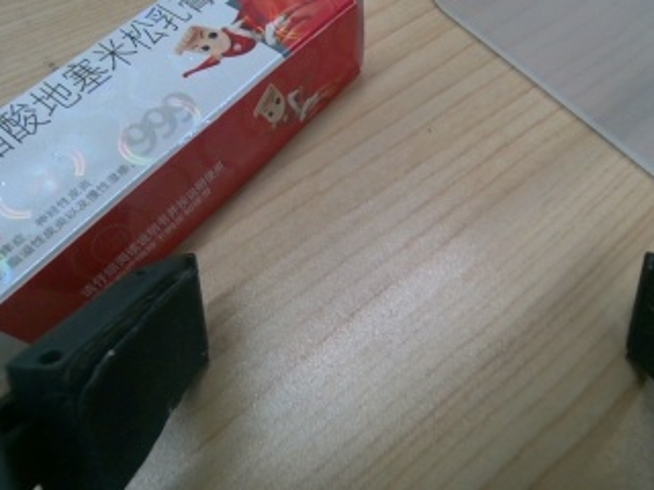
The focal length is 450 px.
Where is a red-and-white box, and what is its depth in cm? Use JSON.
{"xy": [84, 178], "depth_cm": 8.6}
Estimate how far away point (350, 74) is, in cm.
12.6
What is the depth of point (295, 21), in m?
0.11
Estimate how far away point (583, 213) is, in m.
0.11
